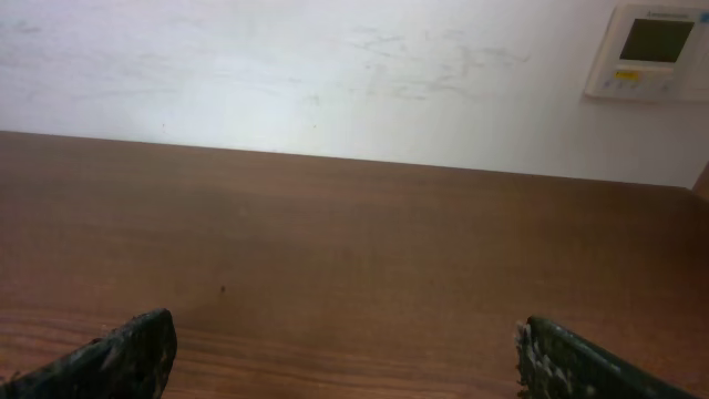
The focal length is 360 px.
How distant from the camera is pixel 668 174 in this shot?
2.013 feet

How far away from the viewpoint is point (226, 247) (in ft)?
1.292

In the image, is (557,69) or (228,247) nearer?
(228,247)

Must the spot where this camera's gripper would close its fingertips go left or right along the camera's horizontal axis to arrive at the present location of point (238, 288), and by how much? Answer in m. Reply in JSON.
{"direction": "left", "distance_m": 0.107}

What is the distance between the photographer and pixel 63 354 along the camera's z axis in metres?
0.271

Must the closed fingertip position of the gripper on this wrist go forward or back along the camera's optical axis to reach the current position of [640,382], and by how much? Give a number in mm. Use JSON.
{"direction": "back", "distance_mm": 35}

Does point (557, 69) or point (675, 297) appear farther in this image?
point (557, 69)

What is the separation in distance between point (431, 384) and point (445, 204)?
287 mm

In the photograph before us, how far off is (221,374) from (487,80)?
0.528 metres

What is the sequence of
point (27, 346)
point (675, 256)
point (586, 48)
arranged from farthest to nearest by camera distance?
point (586, 48)
point (675, 256)
point (27, 346)

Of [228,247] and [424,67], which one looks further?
[424,67]

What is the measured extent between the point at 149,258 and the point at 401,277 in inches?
10.33

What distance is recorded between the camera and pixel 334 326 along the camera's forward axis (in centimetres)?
31.0

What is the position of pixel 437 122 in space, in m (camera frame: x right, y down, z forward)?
(0.141, -0.126, 0.593)

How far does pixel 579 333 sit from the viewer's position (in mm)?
321

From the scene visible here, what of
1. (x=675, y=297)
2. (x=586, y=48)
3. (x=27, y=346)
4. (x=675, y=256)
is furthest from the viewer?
(x=586, y=48)

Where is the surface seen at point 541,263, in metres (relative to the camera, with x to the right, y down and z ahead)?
(0.216, 0.074, 0.408)

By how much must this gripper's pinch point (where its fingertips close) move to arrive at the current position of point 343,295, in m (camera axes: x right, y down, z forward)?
(-0.007, 0.057, 0.249)

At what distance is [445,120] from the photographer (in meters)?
0.590

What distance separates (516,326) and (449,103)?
36.9 centimetres

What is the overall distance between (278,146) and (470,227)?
351 mm

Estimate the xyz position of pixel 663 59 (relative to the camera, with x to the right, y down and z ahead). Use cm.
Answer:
(45.0, -20.1, 51.4)

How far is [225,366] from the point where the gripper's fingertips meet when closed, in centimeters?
21.9

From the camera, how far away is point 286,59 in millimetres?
559

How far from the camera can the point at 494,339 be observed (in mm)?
309

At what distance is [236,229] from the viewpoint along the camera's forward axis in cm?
42.4

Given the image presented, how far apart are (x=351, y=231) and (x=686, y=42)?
54.1cm
